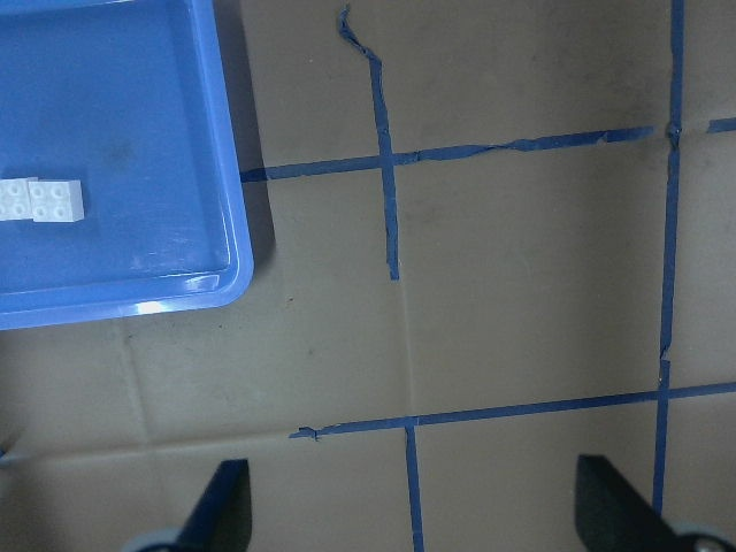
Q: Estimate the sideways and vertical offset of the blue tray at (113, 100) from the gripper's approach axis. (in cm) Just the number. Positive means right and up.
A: (-21.7, 17.3)
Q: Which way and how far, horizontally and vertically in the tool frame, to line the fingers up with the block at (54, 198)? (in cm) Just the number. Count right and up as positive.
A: (-26.3, 9.5)
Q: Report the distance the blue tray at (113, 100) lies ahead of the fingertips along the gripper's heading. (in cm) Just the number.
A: 27.9
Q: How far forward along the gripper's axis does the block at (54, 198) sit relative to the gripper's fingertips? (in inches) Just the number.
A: 10.7
